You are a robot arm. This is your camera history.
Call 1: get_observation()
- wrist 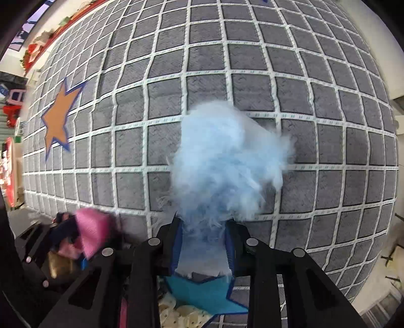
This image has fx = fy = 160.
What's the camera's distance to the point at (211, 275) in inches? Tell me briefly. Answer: 5.1 in from the camera.
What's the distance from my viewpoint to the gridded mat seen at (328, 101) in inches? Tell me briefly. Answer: It's about 3.9 in away.
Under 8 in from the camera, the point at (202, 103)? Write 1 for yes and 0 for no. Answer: 1
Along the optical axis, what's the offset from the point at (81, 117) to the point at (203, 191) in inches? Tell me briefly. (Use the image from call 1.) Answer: Depth difference is -1.4 in.
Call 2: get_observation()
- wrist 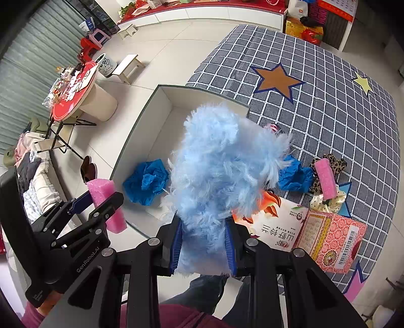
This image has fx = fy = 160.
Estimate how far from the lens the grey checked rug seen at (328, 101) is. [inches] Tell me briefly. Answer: 11.3 in.
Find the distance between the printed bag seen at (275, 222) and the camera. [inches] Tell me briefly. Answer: Roughly 9.0 in.
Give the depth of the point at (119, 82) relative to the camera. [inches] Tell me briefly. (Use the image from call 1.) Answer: Close to 5.1 in.
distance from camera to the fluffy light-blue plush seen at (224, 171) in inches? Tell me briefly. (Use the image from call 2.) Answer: Close to 4.1 in.
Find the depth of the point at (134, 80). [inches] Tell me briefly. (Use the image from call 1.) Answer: The depth is 5.0 in.
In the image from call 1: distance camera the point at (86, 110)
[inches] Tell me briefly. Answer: Somewhere near 5.4 in.
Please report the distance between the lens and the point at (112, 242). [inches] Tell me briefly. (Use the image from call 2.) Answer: Somewhere near 39.6 in.
